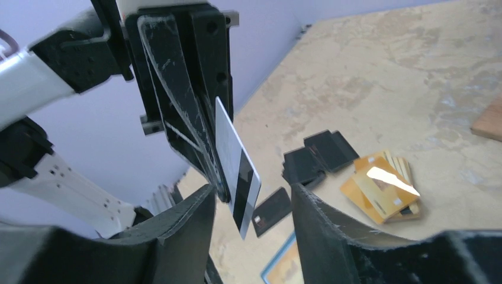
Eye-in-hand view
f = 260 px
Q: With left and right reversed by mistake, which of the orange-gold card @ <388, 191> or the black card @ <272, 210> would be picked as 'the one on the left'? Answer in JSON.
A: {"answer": "the orange-gold card"}
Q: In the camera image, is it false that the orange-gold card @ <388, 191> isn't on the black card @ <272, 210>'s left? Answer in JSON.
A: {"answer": "no"}
